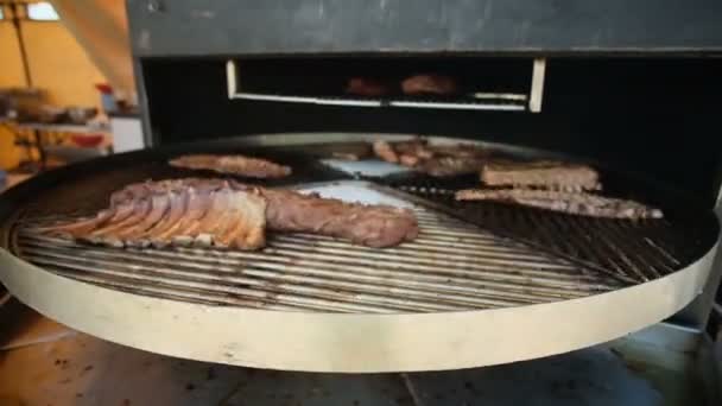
[request] Could you estimate how far the grilled meat at (232, 217) is from the camera? Reply in plain English.
[reply] Relative to the camera, the grilled meat at (232, 217) sits at a depth of 0.913 m.
[request] How long would the grilled meat at (232, 217) be if I held it up to a ruler? Reply in plain English.
[reply] The object referred to as the grilled meat at (232, 217) is roughly 0.540 m long.
